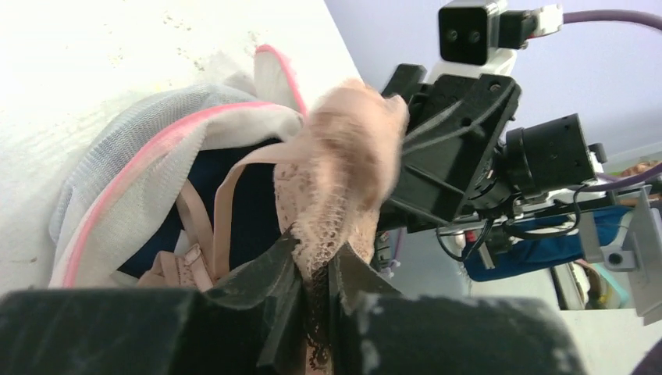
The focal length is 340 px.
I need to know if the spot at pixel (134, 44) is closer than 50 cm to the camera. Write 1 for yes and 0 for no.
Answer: 1
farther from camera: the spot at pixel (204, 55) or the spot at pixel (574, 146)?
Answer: spot at pixel (204, 55)
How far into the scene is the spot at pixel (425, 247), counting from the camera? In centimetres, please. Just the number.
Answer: 71.9
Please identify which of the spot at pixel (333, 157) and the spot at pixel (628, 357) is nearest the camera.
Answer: spot at pixel (333, 157)
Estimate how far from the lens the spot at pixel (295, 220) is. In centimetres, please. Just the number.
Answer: 11.6
